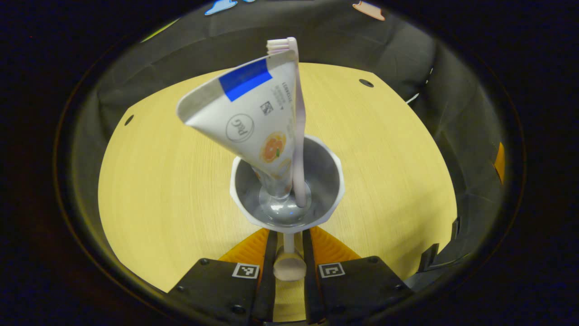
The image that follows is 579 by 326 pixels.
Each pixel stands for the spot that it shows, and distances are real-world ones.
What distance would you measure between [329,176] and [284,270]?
8.2cm

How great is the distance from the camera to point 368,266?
0.058 meters

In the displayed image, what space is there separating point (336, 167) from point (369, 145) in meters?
0.209

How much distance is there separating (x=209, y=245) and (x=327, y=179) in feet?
0.653

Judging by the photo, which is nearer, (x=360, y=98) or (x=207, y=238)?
(x=207, y=238)

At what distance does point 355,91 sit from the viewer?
0.336 metres

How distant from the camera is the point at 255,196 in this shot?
13.2 cm

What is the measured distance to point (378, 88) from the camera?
1.218ft

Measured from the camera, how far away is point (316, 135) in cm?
25.2

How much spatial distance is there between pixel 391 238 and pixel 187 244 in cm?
34.2

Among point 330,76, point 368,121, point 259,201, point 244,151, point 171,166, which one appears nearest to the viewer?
point 244,151

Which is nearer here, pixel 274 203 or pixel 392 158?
pixel 274 203

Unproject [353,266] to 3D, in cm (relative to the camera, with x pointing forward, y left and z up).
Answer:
(6.1, -3.9, -6.7)

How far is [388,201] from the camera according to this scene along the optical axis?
20.5cm

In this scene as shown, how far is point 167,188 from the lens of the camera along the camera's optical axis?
7.47 inches

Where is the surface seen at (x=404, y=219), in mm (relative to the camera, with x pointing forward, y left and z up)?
(190, -215, -109)

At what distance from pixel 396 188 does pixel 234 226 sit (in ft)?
0.937

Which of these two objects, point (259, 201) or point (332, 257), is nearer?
point (332, 257)

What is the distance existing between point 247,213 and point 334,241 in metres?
0.073

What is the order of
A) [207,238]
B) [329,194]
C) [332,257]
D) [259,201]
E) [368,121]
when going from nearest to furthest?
1. [332,257]
2. [329,194]
3. [259,201]
4. [207,238]
5. [368,121]

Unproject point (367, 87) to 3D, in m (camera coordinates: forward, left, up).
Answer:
(0.362, -0.265, 0.308)

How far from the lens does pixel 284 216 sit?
0.137 metres

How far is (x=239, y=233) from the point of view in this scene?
0.577 feet
